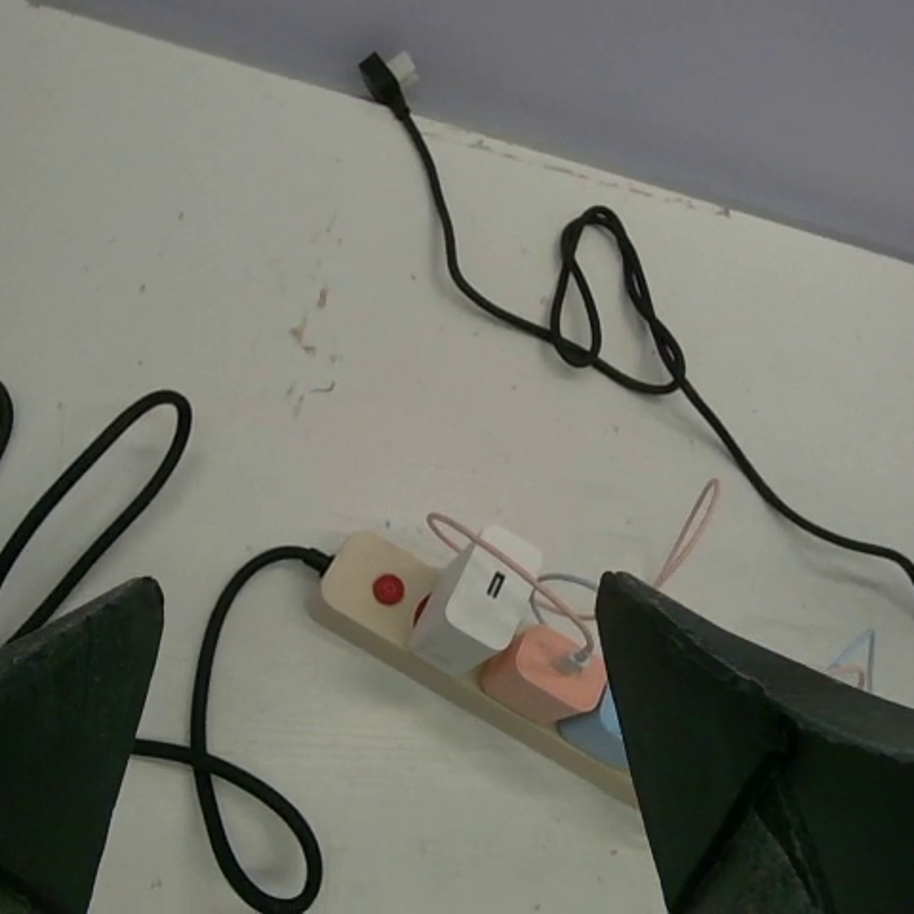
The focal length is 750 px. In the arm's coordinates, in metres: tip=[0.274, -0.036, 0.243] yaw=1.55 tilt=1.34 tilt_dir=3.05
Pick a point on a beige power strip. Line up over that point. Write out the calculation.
Beige power strip: pixel (353, 614)
Going straight down, the gripper lands at: (253, 740)
Gap right in the image ≈ 0.039 m
Gap up in the image ≈ 0.056 m
Image right, in the arm's axes = (cos(yaw), sin(yaw)) = (cos(1.55), sin(1.55)) = (0.021, 1.000)
Image up, in the arm's axes = (-sin(yaw), cos(yaw)) = (-1.000, 0.021)
Move = gap right × image right + gap up × image up = 0.039 × (0.021, 1.000) + 0.056 × (-1.000, 0.021) = (-0.055, 0.040) m
Target = tip + move = (0.274, -0.036) + (-0.055, 0.040) = (0.219, 0.004) m
Length of the move = √((-0.055)² + 0.040²) = 0.068 m
Lined up before moving (within 0.02 m)? 0.068 ≥ 0.02, so no
